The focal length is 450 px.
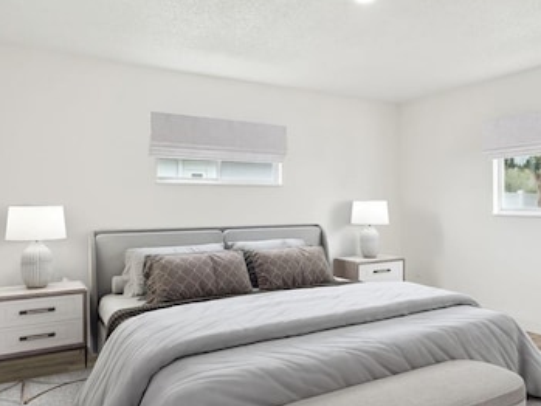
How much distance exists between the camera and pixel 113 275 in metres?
3.67

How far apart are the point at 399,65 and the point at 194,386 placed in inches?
134

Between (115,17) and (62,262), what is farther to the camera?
(62,262)

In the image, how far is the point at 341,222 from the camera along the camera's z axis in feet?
16.8

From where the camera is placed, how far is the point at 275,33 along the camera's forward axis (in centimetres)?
332

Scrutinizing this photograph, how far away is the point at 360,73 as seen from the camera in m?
4.30

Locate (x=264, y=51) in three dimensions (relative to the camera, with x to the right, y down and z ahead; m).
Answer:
(-0.05, -1.22, 3.69)

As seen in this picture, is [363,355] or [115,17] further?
[115,17]

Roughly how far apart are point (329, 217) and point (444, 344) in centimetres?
280

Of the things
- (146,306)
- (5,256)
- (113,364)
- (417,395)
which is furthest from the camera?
(5,256)

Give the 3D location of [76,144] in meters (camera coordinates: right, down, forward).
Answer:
(-1.61, -0.48, 3.76)

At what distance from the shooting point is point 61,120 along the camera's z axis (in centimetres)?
372

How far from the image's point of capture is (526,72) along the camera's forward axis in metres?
4.24

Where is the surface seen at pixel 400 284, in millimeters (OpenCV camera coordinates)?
(940, 590, 3227)

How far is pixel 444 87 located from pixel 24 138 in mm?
4062

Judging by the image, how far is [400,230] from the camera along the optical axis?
218 inches

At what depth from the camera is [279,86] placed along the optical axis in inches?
186

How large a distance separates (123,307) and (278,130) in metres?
2.47

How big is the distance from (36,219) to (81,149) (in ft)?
2.60

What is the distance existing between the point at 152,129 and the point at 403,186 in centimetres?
310

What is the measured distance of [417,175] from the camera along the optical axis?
5.33 metres

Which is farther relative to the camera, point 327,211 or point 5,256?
point 327,211

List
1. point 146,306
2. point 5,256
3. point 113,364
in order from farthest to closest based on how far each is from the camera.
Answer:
1. point 5,256
2. point 146,306
3. point 113,364
